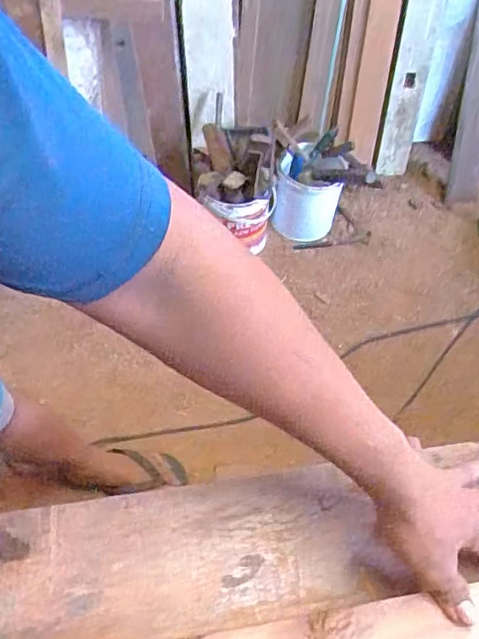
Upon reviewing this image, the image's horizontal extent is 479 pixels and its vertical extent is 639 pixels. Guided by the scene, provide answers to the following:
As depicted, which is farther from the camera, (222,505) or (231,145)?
(231,145)

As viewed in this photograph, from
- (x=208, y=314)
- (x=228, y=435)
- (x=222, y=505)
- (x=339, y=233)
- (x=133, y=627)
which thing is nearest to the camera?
(x=208, y=314)

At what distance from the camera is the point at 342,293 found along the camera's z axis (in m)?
1.53

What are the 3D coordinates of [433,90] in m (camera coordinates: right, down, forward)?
(0.546, -0.645, 1.652)

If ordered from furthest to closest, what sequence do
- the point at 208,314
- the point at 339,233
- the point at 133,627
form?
the point at 339,233
the point at 133,627
the point at 208,314

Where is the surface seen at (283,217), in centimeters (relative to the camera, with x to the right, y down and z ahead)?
(11.5, -26.7, 152.6)

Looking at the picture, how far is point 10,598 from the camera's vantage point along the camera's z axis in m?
0.45

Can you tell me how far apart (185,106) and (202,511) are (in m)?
1.17

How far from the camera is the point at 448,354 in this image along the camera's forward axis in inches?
55.98

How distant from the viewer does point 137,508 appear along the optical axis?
49.3 centimetres

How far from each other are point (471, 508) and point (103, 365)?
0.99 meters

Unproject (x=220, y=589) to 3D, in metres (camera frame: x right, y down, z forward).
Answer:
(-0.015, 0.224, 0.470)

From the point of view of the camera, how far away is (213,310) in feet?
1.03

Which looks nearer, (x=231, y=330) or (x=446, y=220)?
(x=231, y=330)

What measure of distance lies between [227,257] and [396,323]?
4.061 ft

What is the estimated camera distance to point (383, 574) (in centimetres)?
48.3

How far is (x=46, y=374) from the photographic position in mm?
1316

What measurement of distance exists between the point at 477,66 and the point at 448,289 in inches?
26.00

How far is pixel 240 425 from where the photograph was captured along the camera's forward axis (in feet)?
4.14

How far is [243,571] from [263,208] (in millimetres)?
1067

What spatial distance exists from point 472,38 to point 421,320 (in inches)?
31.32

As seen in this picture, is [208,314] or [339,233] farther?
[339,233]

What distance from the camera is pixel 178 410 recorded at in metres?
1.30
